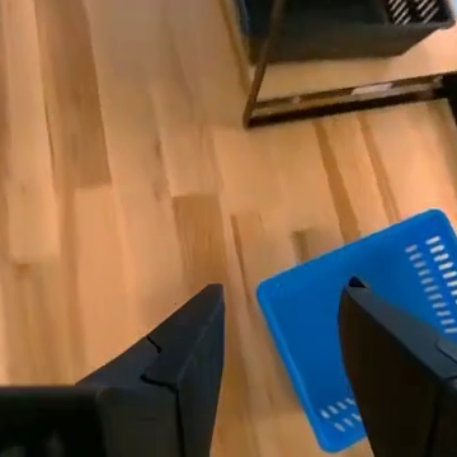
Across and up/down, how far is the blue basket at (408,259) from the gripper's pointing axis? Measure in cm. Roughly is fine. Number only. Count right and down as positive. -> 12, 9
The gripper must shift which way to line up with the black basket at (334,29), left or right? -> right
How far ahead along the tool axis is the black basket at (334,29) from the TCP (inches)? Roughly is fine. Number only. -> 9
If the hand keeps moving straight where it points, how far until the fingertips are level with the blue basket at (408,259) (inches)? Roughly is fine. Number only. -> 8
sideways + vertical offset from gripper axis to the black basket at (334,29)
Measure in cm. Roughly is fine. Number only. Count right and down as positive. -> 5, -9
